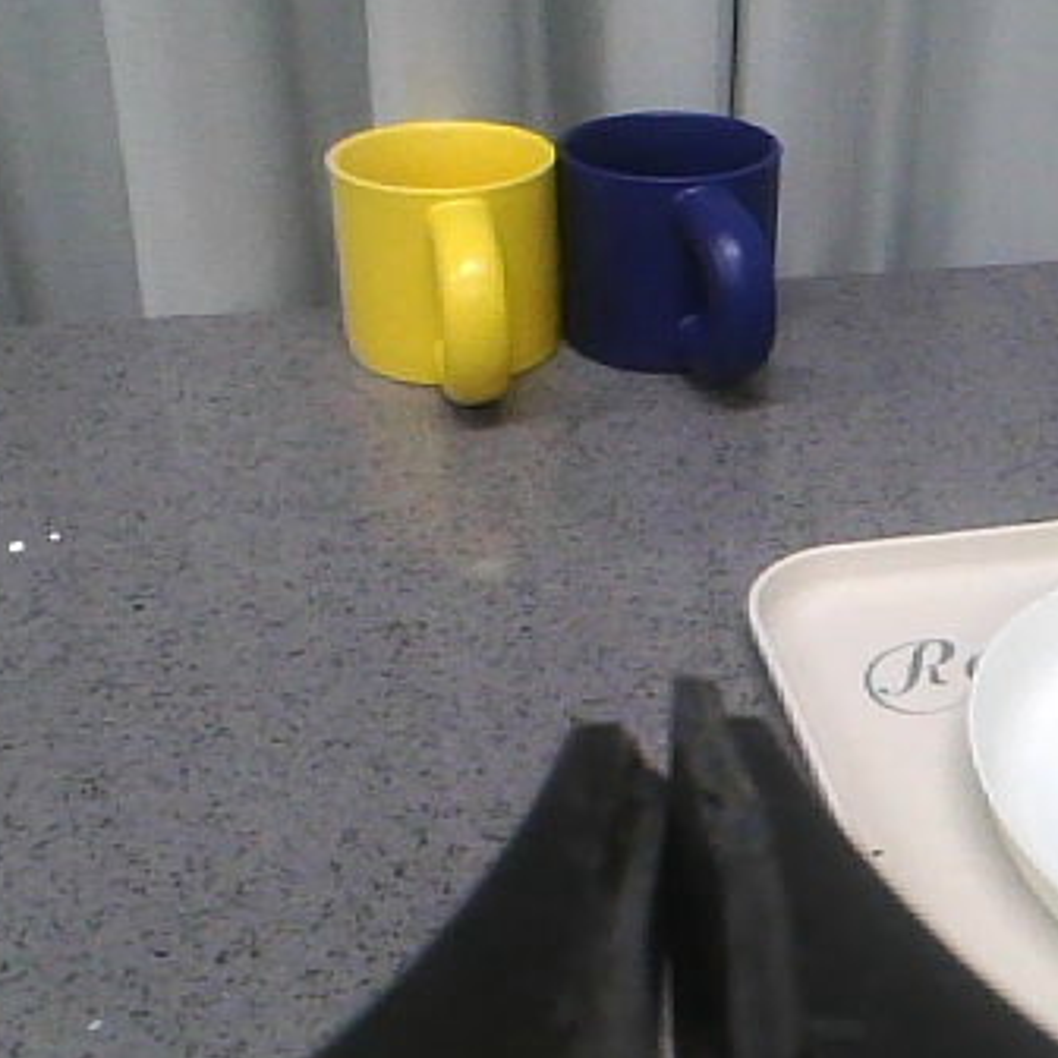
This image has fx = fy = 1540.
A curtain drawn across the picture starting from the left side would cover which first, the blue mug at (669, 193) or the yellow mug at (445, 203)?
The yellow mug.
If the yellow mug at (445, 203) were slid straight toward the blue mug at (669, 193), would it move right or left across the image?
Right.
